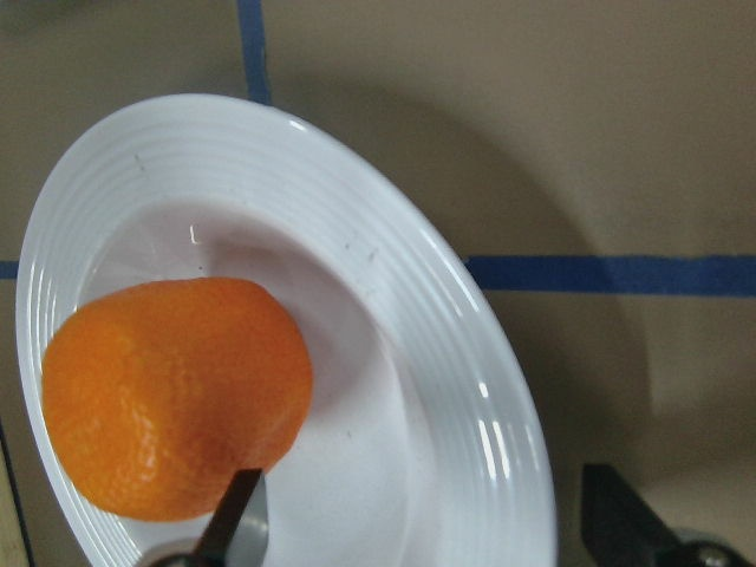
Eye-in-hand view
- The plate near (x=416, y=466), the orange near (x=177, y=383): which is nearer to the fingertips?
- the plate
